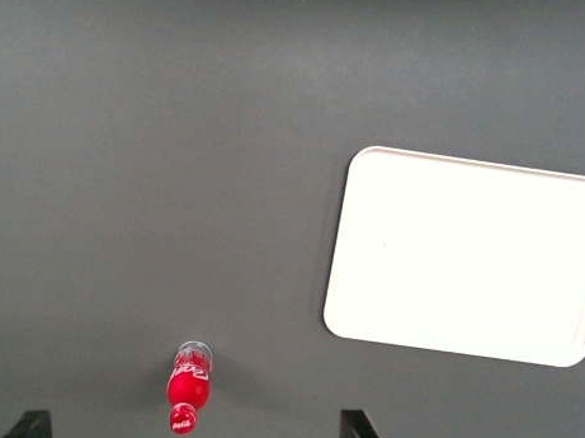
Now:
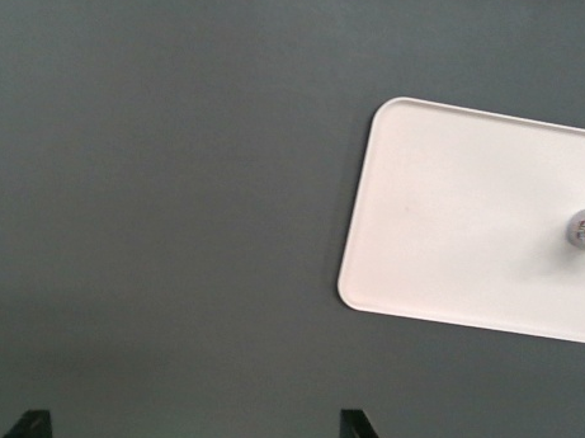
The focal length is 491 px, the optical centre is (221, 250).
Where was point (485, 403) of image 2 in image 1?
[469, 424]
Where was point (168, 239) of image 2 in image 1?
[169, 275]
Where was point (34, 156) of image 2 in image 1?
[53, 205]
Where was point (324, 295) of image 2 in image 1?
[311, 324]
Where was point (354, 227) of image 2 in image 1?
[337, 262]
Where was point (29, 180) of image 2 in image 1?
[48, 226]
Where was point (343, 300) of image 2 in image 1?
[329, 328]
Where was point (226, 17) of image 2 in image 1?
[216, 82]
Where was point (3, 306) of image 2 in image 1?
[25, 336]
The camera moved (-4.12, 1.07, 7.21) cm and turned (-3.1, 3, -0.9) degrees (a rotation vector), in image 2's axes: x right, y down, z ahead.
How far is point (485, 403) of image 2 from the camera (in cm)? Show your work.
Match in image 1: (469, 424)
Lens distortion: small
Corrected for the turn = (469, 424) rotated by (3.1, -3, 0.9) degrees = (431, 394)
Disparity in x = 431 - 485 = -54 px
Pixels from centre = 431 - 221 = 210 px
Depth = (focal length · move right - pixels from centre · move ahead) / disparity = (491 · (-4.12) - 210 · 7.21) / (-54) = (-2022.92 - 1514.1) / (-54) = -3537.02 / (-54) = 65.5 cm
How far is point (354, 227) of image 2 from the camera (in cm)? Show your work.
Match in image 1: (337, 262)
Lens distortion: small
Corrected for the turn = (337, 262) rotated by (3.1, -3, 0.9) degrees = (310, 237)
Disparity in x = 310 - 354 = -44 px
Pixels from centre = 310 - 221 = 89 px
Depth = (focal length · move right - pixels from centre · move ahead) / disparity = (491 · (-4.12) - 89 · 7.21) / (-44) = (-2022.92 - 641.69) / (-44) = -2664.61 / (-44) = 60.6 cm
